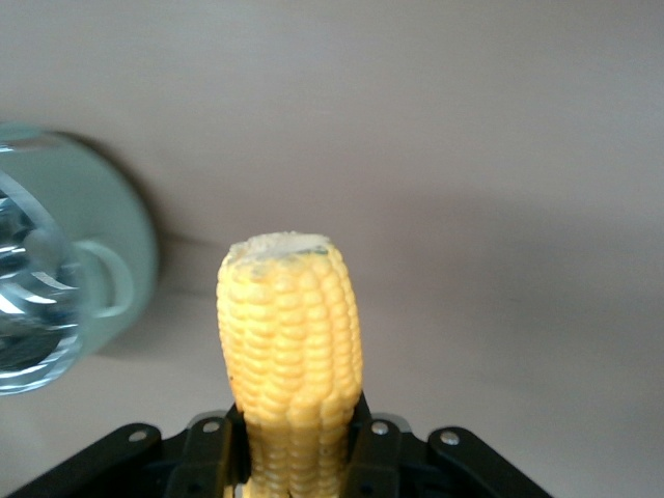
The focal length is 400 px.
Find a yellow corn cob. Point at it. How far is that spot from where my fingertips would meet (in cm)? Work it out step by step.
Where the fingertips would meet: at (308, 396), depth ≈ 16.4 cm
Yellow corn cob: at (286, 310), depth ≈ 11.5 cm
Forward = object depth - fingertip depth = 11.5 - 16.4 = -4.9 cm
Right of the fingertips ≈ -0.3 cm
Down from the fingertips ≈ -4.3 cm
Straight-line distance = sqrt(forward^2 + right^2 + down^2) = sqrt((-4.9)^2 + (-0.3)^2 + (-4.3)^2) = 6.5 cm
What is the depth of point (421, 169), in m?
0.40
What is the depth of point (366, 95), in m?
0.38
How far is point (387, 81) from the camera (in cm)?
37.7
